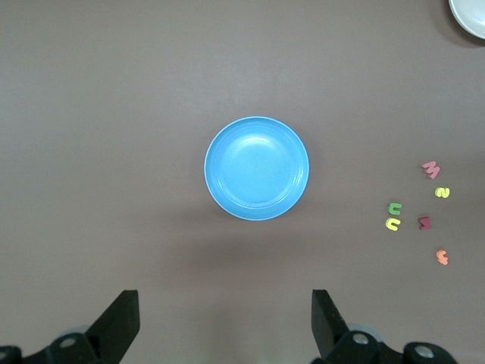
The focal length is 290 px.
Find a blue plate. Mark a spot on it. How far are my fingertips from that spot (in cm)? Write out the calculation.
Where the fingertips would meet: at (226, 296), depth ≈ 16.4 cm
Blue plate: at (256, 168), depth ≈ 57.4 cm
Ahead = object depth − fingertip depth = 57.4 − 16.4 = 41.0 cm
Right of the fingertips ≈ 3.3 cm
Down from the fingertips ≈ -9.5 cm
Straight-line distance = √(ahead² + right² + down²) = √(41.0² + 3.3² + (-9.5)²) = 42.2 cm
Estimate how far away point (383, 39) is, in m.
0.542
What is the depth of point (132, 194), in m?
0.587
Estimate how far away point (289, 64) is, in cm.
54.8
